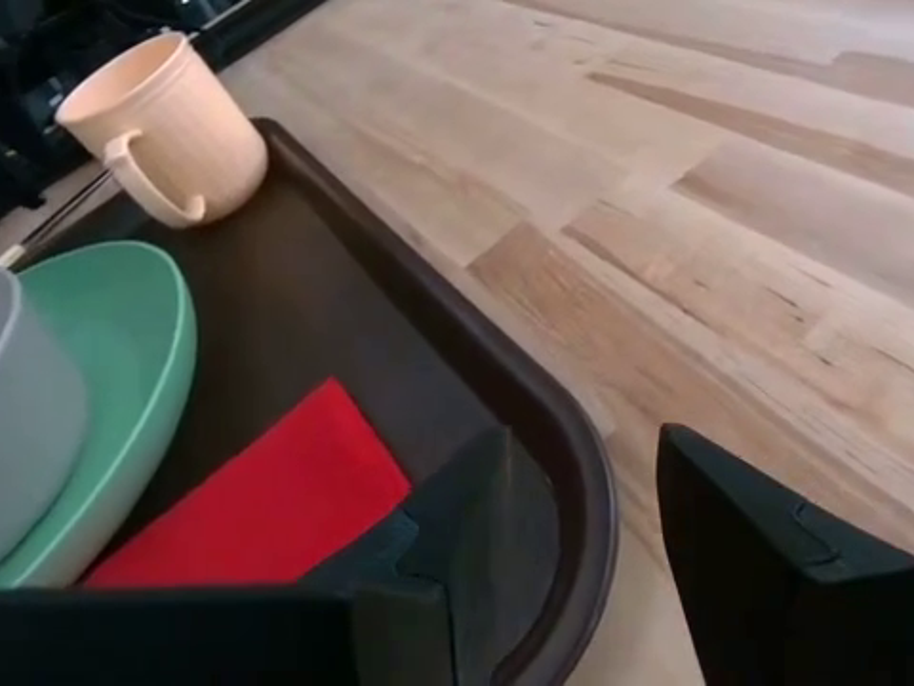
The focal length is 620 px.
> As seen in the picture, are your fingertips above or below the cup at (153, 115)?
below
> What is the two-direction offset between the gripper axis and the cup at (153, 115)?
left: 0.215 meters, up: 0.055 meters
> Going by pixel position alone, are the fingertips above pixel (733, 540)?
yes
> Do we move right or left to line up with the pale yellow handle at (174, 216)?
left
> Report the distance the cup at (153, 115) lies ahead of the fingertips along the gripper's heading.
roughly 0.263 meters
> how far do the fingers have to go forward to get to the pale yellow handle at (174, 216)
roughly 0.264 meters
